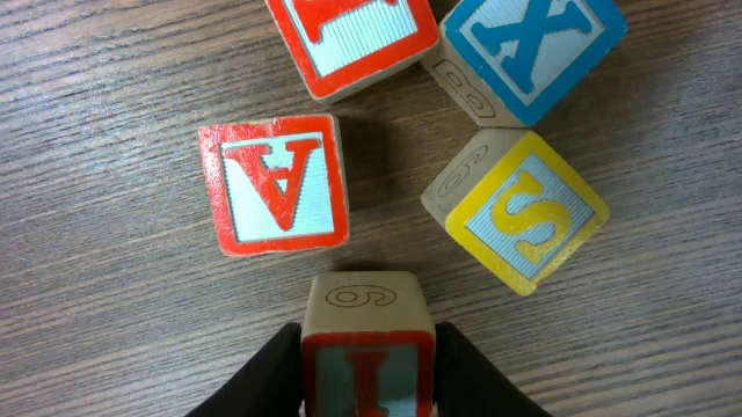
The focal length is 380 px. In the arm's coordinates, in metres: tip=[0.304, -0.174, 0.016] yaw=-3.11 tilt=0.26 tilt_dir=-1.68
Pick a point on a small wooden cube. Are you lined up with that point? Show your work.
Small wooden cube: pixel (514, 204)
Going straight down, the gripper lands at: (368, 342)
Offset right in the picture ≈ 0.033 m
Offset up in the picture ≈ 0.036 m
Picture right, in the arm's axes = (cos(yaw), sin(yaw)) = (cos(-3.11), sin(-3.11)) = (-1.000, -0.032)
Picture up, in the arm's axes = (-sin(yaw), cos(yaw)) = (0.032, -1.000)
Move = offset right · picture right + offset up · picture up = 0.033 · (-1.000, -0.032) + 0.036 · (0.032, -1.000) = (-0.032, -0.037) m
Goal = tip + move = (0.304, -0.174) + (-0.032, -0.037) = (0.272, -0.211) m
Distance to move = √((-0.032)² + (-0.037)²) = 0.049 m
Lined up (within 0.02 m)? 0.049 ≥ 0.02, so no
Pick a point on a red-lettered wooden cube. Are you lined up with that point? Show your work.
Red-lettered wooden cube: pixel (354, 39)
Going straight down, the gripper lands at: (368, 342)
Offset right in the picture ≈ -0.004 m
Offset up in the picture ≈ 0.070 m
Picture right, in the arm's axes = (cos(yaw), sin(yaw)) = (cos(-3.11), sin(-3.11)) = (-1.000, -0.032)
Picture up, in the arm's axes = (-sin(yaw), cos(yaw)) = (0.032, -1.000)
Move = offset right · picture right + offset up · picture up = -0.004 · (-1.000, -0.032) + 0.070 · (0.032, -1.000) = (0.006, -0.070) m
Goal = tip + move = (0.304, -0.174) + (0.006, -0.070) = (0.310, -0.244) m
Distance to move = √(0.006² + (-0.070)²) = 0.070 m
Lined up (within 0.02 m)? 0.070 ≥ 0.02, so no
